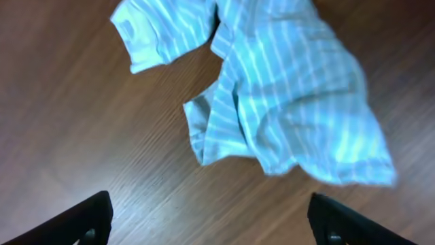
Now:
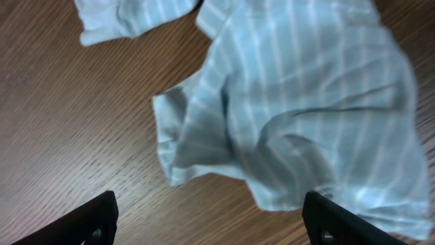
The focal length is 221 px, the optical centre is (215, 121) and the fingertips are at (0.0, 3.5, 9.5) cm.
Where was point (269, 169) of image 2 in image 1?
[270, 145]
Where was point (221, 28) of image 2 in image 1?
[228, 50]
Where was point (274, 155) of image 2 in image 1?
[274, 135]
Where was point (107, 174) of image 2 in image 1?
[152, 167]
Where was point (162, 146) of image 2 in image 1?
[193, 138]
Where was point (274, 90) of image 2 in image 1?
[269, 88]
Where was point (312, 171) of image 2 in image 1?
[302, 142]
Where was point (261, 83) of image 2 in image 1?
[259, 84]
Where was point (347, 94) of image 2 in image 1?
[317, 84]
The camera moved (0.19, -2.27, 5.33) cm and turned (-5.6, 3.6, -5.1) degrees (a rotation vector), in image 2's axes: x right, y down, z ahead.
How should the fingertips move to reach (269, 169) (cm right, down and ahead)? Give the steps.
In image 1: (270, 145)
Lens distortion: small
With the camera's turn undone = (270, 145) rotated by (5.6, -3.6, 5.1) degrees = (254, 127)
Parallax in y = 127 - 169 = -42 px
Pixels from centre = 127 - 121 = 6 px
Depth = (focal length * move down - pixels from centre * move ahead) / parallax = (221 * (-2.27) - 6 * 5.33) / (-42) = (-501.67 - 31.98) / (-42) = -533.65 / (-42) = 12.7 cm
Right of the camera = (x - centre x) * depth / focal length = (269 - 215) * 12.7 / 221 = 3.1 cm
Down from the camera = (y - centre y) * depth / focal length = (169 - 121) * 12.7 / 221 = 2.8 cm
Offset = (right, down, depth) - fingertips = (3.1, 2.8, 12.7) - (0.0, 3.5, 9.5) = (3.1, -0.7, 3.2) cm
Would the fingertips close on that exact spot? no
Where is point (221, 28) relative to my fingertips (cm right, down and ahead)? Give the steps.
In image 1: (228, 50)
Lens distortion: small
With the camera's turn undone = (228, 50) rotated by (5.6, -3.6, 5.1) degrees = (222, 26)
Parallax in y = 26 - 28 = -2 px, too small to triangulate
Depth by eye ≈ 10.6 cm
Right of the camera = (x - centre x) * depth / focal length = (221 - 215) * 10.6 / 221 = 0.3 cm
Down from the camera = (y - centre y) * depth / focal length = (28 - 121) * 10.6 / 221 = -4.5 cm
Offset = (right, down, depth) - fingertips = (0.3, -4.5, 10.6) - (0.0, 3.5, 9.5) = (0.3, -8.0, 1.1) cm
Would the fingertips close on that exact spot? no
